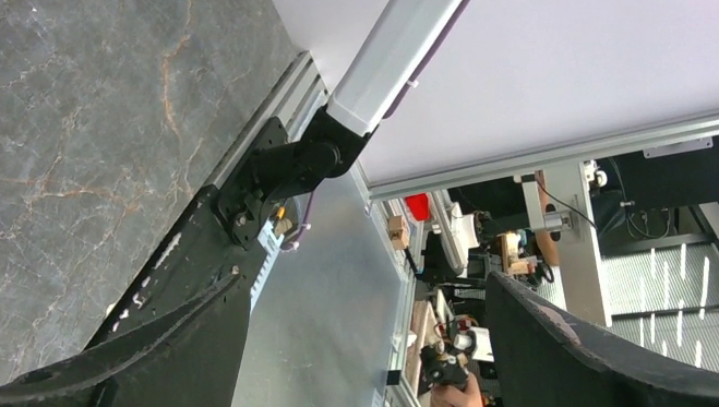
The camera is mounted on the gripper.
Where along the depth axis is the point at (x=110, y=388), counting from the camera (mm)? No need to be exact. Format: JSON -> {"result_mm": 67}
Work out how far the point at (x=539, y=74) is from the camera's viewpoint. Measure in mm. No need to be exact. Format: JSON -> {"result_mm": 744}
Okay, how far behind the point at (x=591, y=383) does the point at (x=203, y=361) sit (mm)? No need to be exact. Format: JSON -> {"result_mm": 31}
